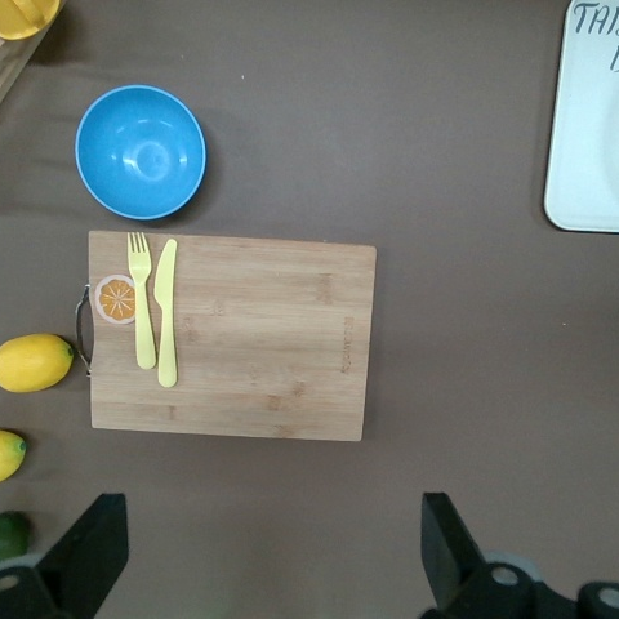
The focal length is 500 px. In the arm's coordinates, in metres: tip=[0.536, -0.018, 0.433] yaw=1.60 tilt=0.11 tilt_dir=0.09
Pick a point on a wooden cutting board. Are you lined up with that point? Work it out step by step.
Wooden cutting board: at (272, 315)
Spot straight below the gripper: (296, 297)
Offset right in the picture ≈ -0.028 m
Offset up in the picture ≈ -0.020 m
Picture right, in the arm's axes = (cos(yaw), sin(yaw)) = (cos(1.60), sin(1.60)) = (-0.029, 1.000)
Picture up, in the arm's axes = (-sin(yaw), cos(yaw)) = (-1.000, -0.029)
Move = offset right × picture right + offset up × picture up = -0.028 × (-0.029, 1.000) + (-0.020) × (-1.000, -0.029) = (0.021, -0.027) m
Goal = tip + move = (0.536, -0.018) + (0.021, -0.027) = (0.557, -0.045) m
Distance to move = √(0.021² + (-0.027)²) = 0.034 m
Lined up (within 0.02 m)? 0.034 ≥ 0.02, so no
